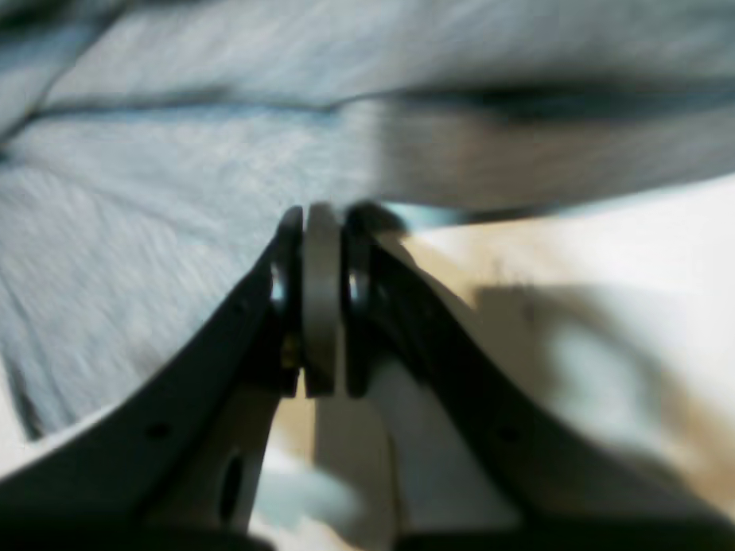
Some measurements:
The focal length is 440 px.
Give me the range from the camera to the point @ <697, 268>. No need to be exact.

103 mm

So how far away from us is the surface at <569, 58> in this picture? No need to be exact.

103 mm

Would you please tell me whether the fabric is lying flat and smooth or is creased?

The fabric is creased, with folds running across it.

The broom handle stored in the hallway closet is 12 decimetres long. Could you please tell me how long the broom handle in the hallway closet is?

12 decimetres

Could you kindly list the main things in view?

A piece of grey fabric, dark gripper fingers and a pale surface are in view.

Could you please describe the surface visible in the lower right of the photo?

It is a pale, blurry surface with white and tan areas and some shadows.

